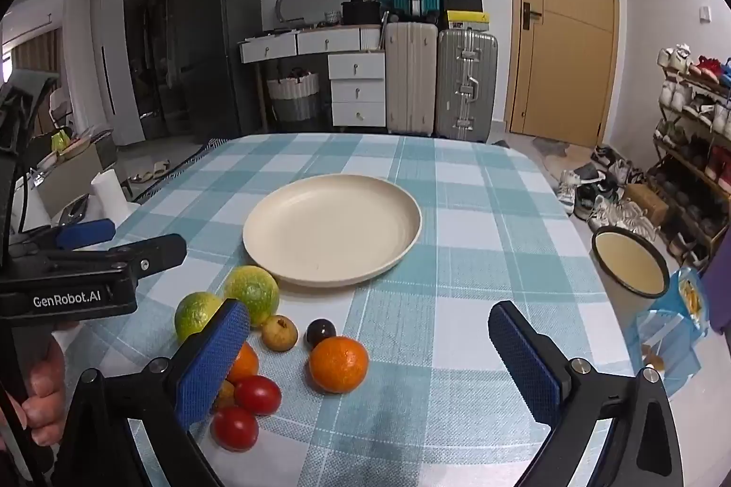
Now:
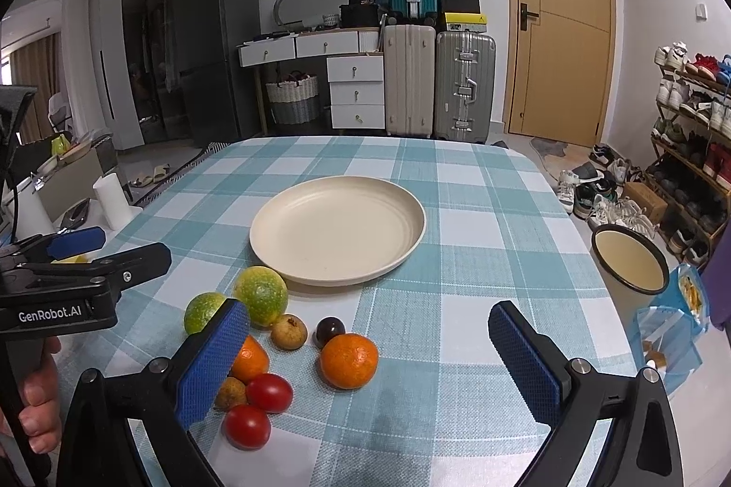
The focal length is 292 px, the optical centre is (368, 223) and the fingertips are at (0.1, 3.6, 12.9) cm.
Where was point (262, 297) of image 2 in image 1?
[252, 298]
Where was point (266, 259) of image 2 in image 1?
[258, 259]
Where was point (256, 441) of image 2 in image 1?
[243, 443]
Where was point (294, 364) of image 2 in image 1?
[284, 366]
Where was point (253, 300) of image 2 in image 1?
[243, 300]
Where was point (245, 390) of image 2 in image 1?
[233, 391]
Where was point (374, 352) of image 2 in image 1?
[364, 356]
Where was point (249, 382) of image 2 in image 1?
[237, 383]
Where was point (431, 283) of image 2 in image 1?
[426, 285]
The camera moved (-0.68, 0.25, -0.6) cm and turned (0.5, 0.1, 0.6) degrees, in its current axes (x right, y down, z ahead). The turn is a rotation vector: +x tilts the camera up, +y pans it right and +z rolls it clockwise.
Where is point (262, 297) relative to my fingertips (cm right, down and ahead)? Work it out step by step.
Match in image 1: (252, 298)
Lens distortion: too large to triangulate
Depth: about 22.2 cm
Right of the camera: about -8.7 cm
Down from the camera: about 6.1 cm
Offset = (right, down, depth) - fingertips = (-8.7, 6.1, 22.2) - (0.1, 3.6, 12.9) = (-8.8, 2.5, 9.3) cm
Is that point where the fingertips would close? no
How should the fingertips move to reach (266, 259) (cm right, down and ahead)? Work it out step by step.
Match in image 1: (258, 259)
Lens distortion: small
With the camera's turn undone = (258, 259) rotated by (-0.5, -0.1, -0.6) degrees = (258, 263)
Shift in x = 258 - 266 = -8 px, too small to triangulate
Depth: about 28.8 cm
Right of the camera: about -10.6 cm
Down from the camera: about 3.8 cm
Offset = (right, down, depth) - fingertips = (-10.6, 3.8, 28.8) - (0.1, 3.6, 12.9) = (-10.7, 0.2, 15.9) cm
Is that point where the fingertips would close? no
